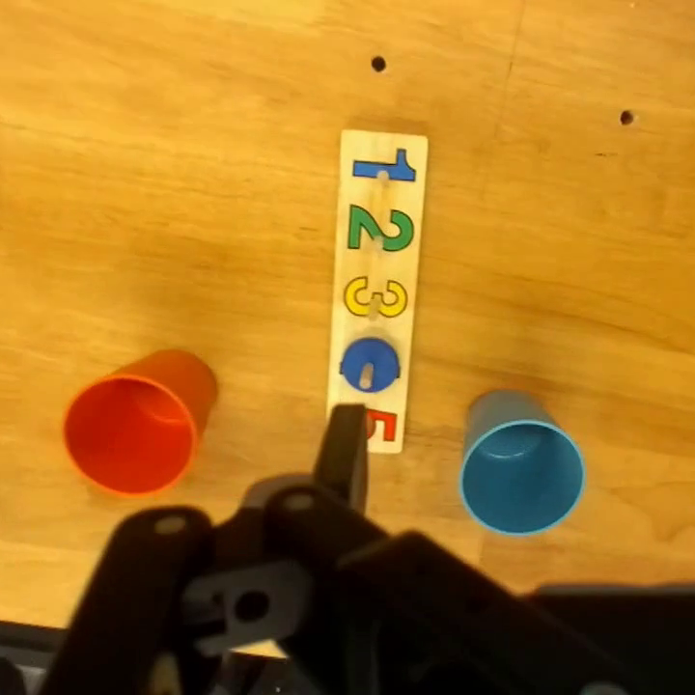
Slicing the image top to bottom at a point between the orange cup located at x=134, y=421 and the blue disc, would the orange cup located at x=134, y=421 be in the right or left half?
Left

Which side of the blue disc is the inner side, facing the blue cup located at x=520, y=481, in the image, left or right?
Right

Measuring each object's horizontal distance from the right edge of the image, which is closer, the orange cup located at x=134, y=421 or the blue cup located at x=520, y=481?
The blue cup

